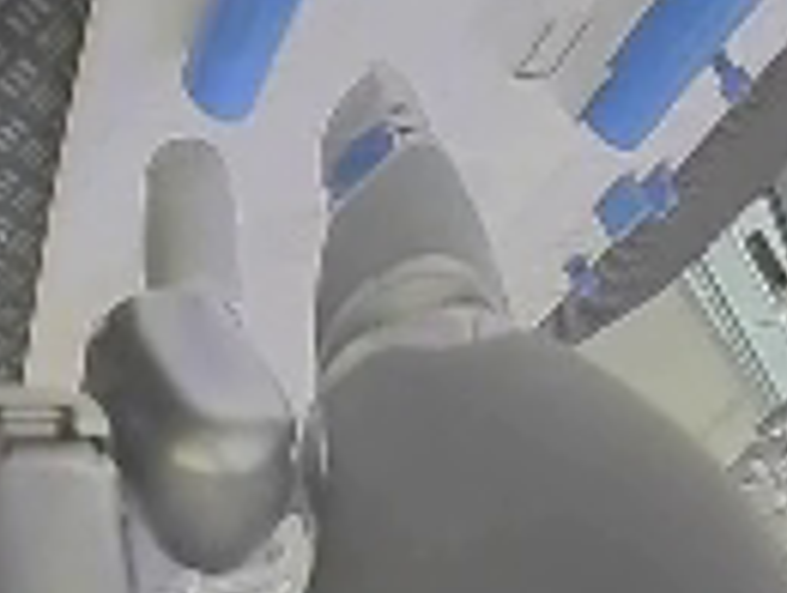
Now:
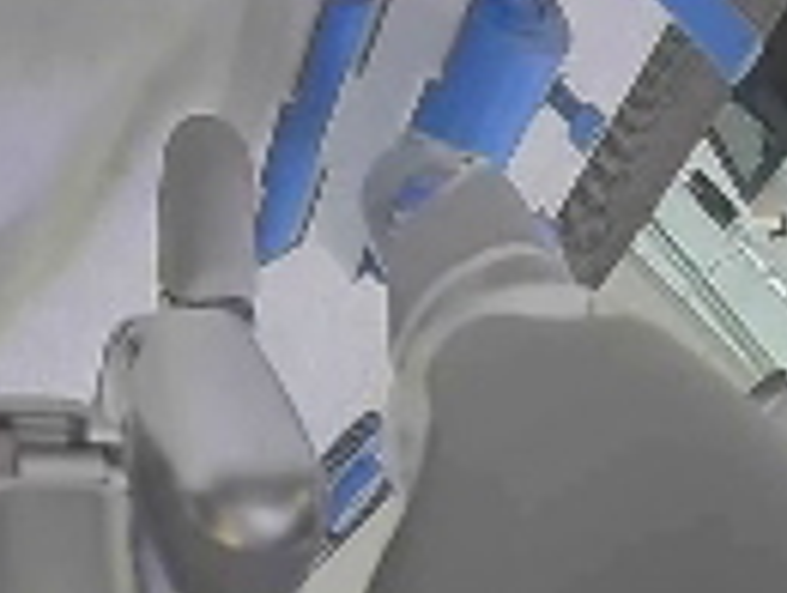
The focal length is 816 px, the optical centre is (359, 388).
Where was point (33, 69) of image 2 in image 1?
out of view
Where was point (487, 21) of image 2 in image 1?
out of view
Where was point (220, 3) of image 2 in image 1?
out of view
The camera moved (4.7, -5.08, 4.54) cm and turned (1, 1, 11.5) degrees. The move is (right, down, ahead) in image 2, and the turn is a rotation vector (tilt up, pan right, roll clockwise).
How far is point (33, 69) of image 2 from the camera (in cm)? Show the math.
Match in image 1: out of view, so can't triangulate
Depth by eye ~ 10.3 cm
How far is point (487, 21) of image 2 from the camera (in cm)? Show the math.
Match in image 1: out of view, so can't triangulate
Depth by eye ~ 14.7 cm
